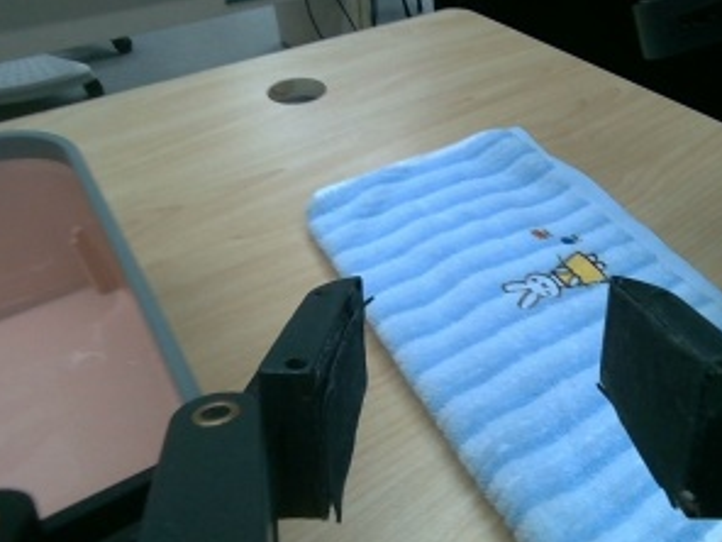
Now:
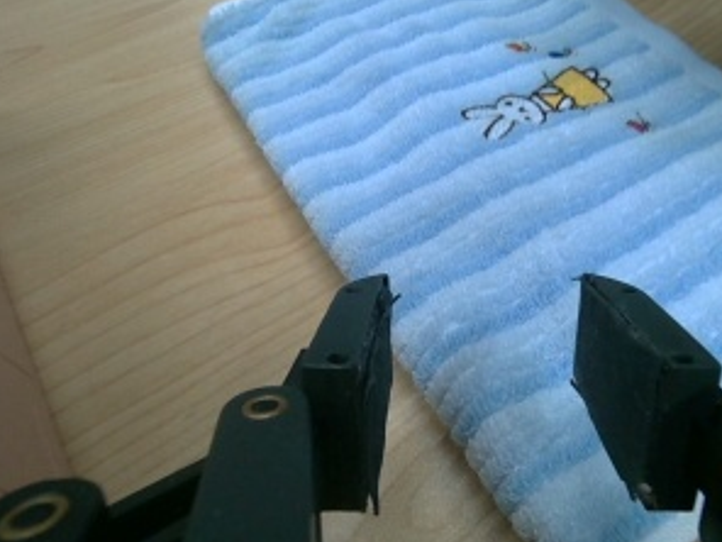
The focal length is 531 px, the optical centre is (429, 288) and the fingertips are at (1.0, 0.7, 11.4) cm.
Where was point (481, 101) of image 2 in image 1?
[515, 277]
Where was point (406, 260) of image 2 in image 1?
[469, 397]
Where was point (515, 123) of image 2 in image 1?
[540, 296]
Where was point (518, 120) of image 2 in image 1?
[541, 294]
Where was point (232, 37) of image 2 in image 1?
[331, 213]
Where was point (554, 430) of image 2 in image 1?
[572, 520]
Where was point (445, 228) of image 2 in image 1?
[495, 375]
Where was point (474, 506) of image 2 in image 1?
out of view
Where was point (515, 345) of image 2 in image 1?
[545, 461]
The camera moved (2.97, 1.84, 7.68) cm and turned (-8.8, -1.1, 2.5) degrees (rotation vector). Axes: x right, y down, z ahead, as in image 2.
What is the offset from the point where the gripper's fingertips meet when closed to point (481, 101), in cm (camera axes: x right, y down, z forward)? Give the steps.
Same point in image 1: (515, 277)
Lens distortion: small
With the camera's turn undone = (515, 277) rotated by (8.8, 1.1, -2.5) degrees = (525, 190)
Parallax in y = 190 − 101 = 89 px
Pixels from centre = 190 − 288 = -98 px
Depth = (focal length × move down − pixels from centre × move ahead) / parallax = (531 × 1.84 − (-98) × 7.68) / 89 = (977.04 − (-752.64)) / 89 = 1729.68 / 89 = 19.4 cm
Right of the camera = (x − centre x) × depth / focal length = (481 − 429) × 19.4 / 531 = 1.9 cm
Down from the camera = (y − centre y) × depth / focal length = (101 − 288) × 19.4 / 531 = -6.8 cm
From the fingertips = (right, down, depth) − fingertips = (1.9, -6.8, 19.4) − (1.0, 0.7, 11.4) = (0.9, -7.5, 8.0) cm
Between the fingers? no
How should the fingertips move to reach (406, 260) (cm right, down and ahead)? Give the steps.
Same point in image 1: (469, 397)
Lens distortion: small
With the camera's turn undone = (469, 397) rotated by (8.8, 1.1, -2.5) degrees = (481, 312)
Parallax in x = 481 − 406 = 75 px
Pixels from centre = 481 − 429 = 52 px
Depth = (focal length × move right − pixels from centre × move ahead) / parallax = (531 × 2.97 − 52 × 7.68) / 75 = (1577.07 − 399.36) / 75 = 1177.71 / 75 = 15.7 cm
Right of the camera = (x − centre x) × depth / focal length = (406 − 429) × 15.7 / 531 = -0.7 cm
Down from the camera = (y − centre y) × depth / focal length = (260 − 288) × 15.7 / 531 = -0.8 cm
From the fingertips = (right, down, depth) − fingertips = (-0.7, -0.8, 15.7) − (1.0, 0.7, 11.4) = (-1.7, -1.5, 4.3) cm
Between the fingers? no
